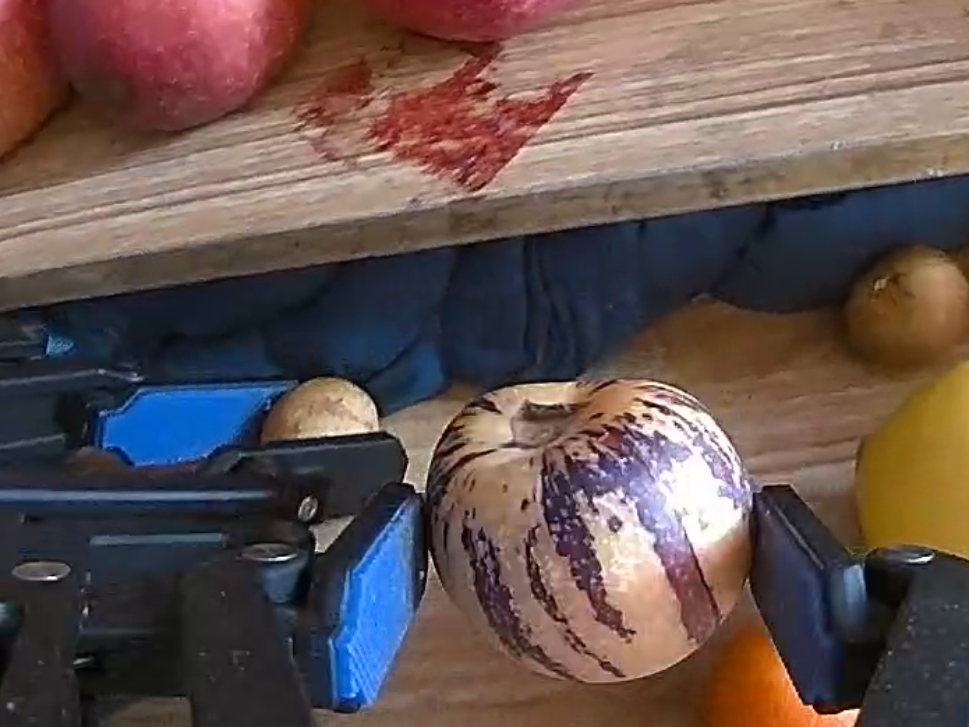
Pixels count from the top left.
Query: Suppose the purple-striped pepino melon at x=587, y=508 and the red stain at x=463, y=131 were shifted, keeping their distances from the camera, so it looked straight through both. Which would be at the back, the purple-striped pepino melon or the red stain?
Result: the red stain
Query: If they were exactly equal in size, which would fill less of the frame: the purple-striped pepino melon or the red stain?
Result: the red stain
